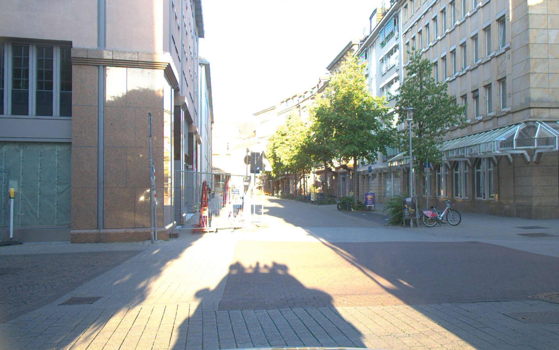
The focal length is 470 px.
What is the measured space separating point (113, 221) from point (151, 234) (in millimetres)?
1162

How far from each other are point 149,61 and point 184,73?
9178 millimetres

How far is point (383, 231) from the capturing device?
18.3 meters

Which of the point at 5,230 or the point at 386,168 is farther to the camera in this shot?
the point at 386,168

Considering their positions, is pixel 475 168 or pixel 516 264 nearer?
pixel 516 264

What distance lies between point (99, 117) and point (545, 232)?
15289mm

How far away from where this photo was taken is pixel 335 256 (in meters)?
11.0

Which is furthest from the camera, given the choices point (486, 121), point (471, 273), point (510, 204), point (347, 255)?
point (486, 121)

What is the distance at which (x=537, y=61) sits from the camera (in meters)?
21.8

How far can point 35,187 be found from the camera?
45.7 ft

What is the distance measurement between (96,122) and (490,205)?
782 inches

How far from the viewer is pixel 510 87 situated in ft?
76.6

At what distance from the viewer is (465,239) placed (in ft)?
49.0

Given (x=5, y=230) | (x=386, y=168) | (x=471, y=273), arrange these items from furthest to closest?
(x=386, y=168) → (x=5, y=230) → (x=471, y=273)

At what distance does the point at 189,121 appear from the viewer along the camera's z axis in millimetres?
30842

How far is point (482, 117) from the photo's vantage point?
26.1 metres

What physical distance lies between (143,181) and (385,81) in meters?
35.4

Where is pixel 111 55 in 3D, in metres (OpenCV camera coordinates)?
(-5.13, -3.30, 13.96)

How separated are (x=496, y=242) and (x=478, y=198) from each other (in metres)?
14.1

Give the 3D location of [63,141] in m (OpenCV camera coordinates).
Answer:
(-6.60, -0.87, 14.03)

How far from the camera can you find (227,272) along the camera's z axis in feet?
29.9

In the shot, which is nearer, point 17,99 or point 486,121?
point 17,99

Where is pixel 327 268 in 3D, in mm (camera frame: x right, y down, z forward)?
(858, 1831, 9379)
